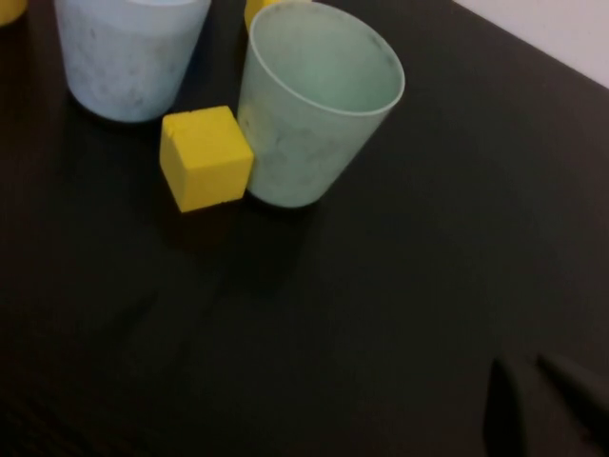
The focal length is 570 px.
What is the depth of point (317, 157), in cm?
29.4
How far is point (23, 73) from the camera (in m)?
0.329
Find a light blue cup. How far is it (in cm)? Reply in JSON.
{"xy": [128, 48], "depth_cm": 28.8}
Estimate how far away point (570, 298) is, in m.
0.375
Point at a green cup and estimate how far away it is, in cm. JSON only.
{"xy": [314, 105], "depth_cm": 26.0}
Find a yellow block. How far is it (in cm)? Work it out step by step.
Location: (205, 158)
Edges: (195, 111), (216, 203)
Size in pixels = √((216 − 195)² + (203 − 111)²) = 94 px
Physical size ≈ 5.1 cm
Depth = focal length × physical size / size in pixels = 570 × 5.1 / 94 = 30.9 cm
